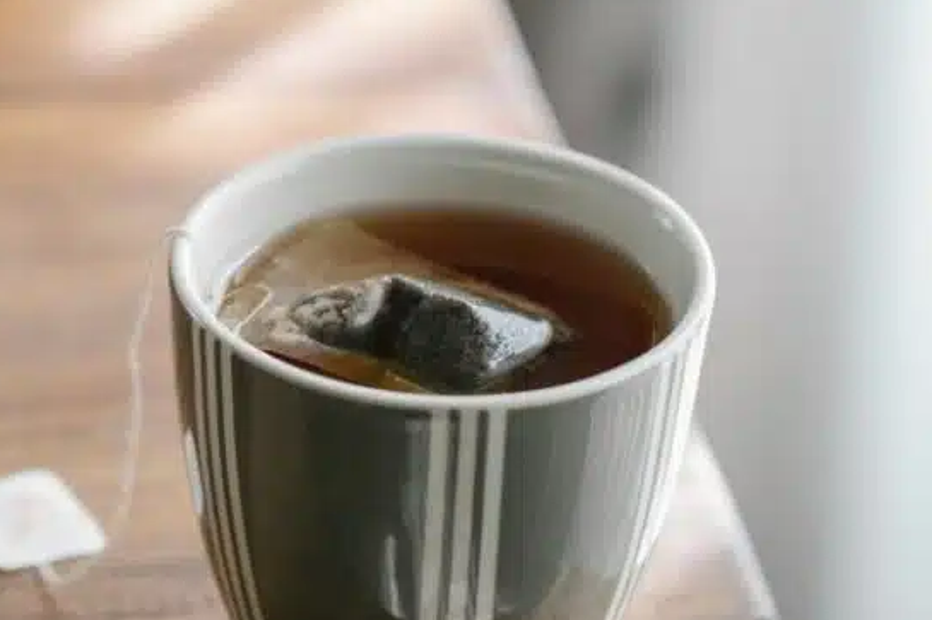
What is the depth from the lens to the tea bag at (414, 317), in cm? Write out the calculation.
Opposite edges: (253, 260), (509, 381)
Actual size across the line of sight ≈ 4.5 cm
Apparent size = √((509 − 253)² + (381 − 260)²) = 283 px
Focal length ≈ 5540 px
Depth = focal length × actual size ÷ apparent size = 5540 × 4.5 ÷ 283 = 88.1 cm
